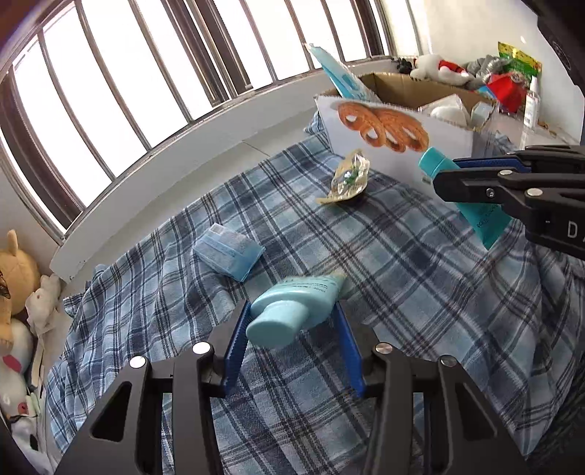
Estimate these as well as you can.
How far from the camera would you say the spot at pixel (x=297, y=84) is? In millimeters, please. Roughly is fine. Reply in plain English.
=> Around 451 millimeters.
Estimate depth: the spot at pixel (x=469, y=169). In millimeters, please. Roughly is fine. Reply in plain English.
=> 85 millimeters from the camera.
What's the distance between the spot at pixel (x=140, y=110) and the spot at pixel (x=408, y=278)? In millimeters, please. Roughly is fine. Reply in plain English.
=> Estimated: 583 millimeters.
